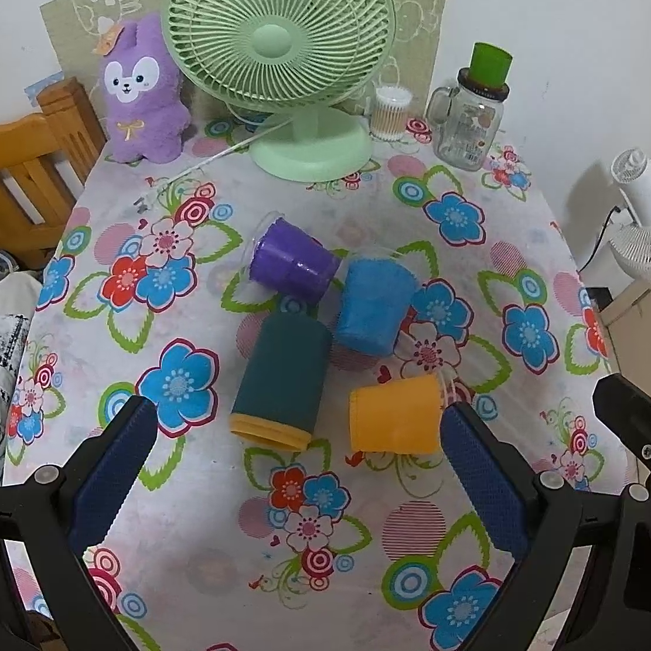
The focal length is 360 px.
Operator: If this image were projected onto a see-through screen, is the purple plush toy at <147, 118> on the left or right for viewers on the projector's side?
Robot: Left
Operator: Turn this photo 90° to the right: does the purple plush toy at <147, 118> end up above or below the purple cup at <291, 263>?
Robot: Above
